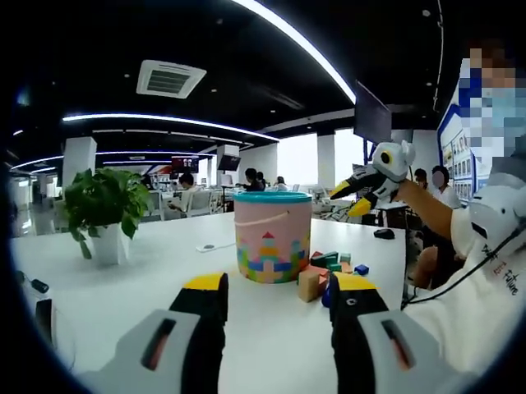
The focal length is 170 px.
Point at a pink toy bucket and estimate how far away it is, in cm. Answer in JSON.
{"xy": [273, 238], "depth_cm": 36.0}
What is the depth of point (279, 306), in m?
0.286
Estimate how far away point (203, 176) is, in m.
5.933
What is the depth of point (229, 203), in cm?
396.5
